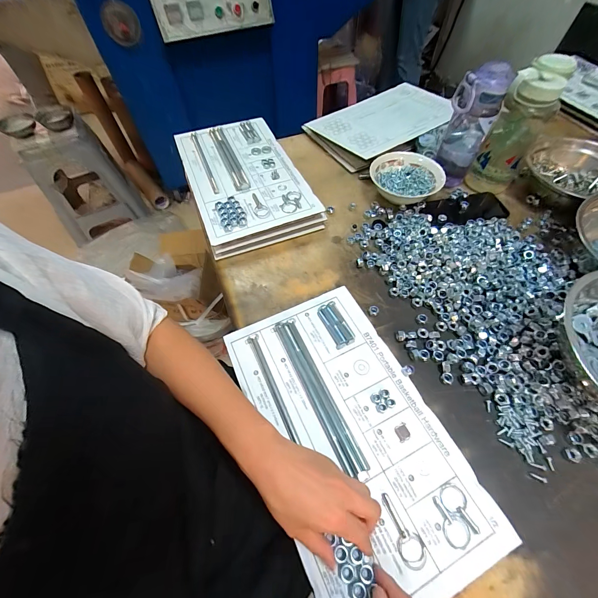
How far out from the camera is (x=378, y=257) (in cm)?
52.7

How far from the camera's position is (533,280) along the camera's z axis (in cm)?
46.2

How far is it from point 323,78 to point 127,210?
1395 millimetres

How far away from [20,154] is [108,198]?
0.532 m

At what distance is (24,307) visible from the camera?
0.196m

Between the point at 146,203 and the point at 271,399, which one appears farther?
the point at 146,203

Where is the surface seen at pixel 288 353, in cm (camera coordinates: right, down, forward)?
(-1.5, 8.2, 43.4)

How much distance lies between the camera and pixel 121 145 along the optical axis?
1.813 m

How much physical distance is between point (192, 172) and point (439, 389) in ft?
2.080

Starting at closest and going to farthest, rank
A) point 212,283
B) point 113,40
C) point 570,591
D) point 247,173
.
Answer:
point 570,591 → point 247,173 → point 212,283 → point 113,40

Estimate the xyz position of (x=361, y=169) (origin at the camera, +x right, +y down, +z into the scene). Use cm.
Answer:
(14.7, -30.4, 67.4)

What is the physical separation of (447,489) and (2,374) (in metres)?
0.429

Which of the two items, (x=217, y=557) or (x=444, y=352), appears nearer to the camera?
(x=217, y=557)

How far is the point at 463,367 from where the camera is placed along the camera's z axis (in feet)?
1.359

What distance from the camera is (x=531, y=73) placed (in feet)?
1.559

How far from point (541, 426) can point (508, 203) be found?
0.470 metres

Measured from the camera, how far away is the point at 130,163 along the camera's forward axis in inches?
74.18

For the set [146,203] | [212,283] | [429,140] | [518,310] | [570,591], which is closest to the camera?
[570,591]

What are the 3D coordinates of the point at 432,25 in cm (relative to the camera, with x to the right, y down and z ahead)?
(94.7, -193.5, 202.4)

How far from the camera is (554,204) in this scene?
1.921 ft

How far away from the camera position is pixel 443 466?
0.353 m

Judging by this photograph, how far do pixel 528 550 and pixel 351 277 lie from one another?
1.325ft

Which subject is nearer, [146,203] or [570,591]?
[570,591]
